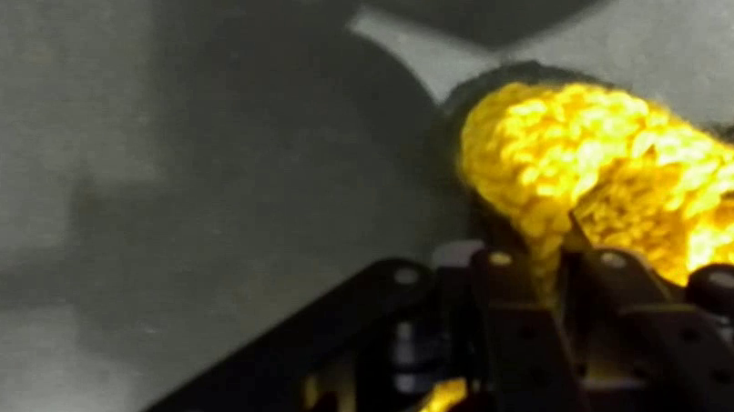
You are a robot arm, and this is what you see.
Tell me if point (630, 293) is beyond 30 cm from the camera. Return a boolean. false
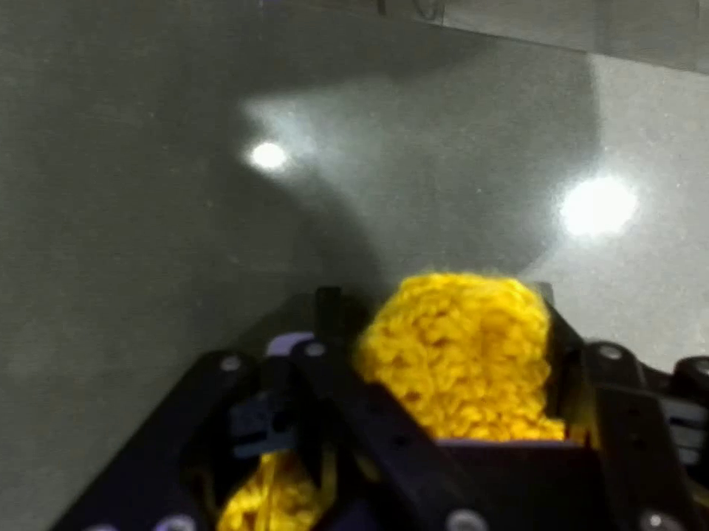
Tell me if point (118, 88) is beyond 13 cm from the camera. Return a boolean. true
